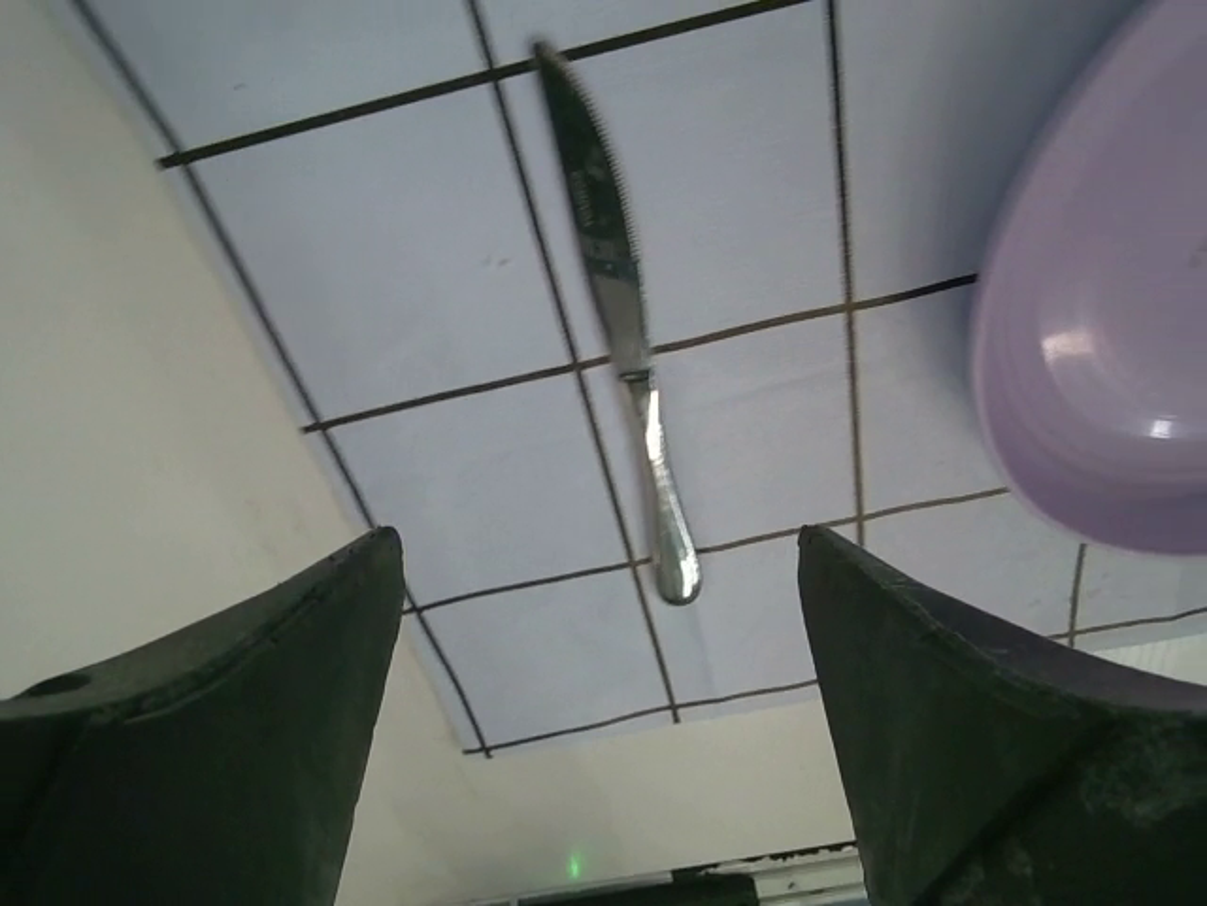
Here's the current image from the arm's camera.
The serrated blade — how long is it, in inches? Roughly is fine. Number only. 4
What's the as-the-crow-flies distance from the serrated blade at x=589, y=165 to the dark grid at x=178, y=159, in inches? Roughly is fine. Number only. 4
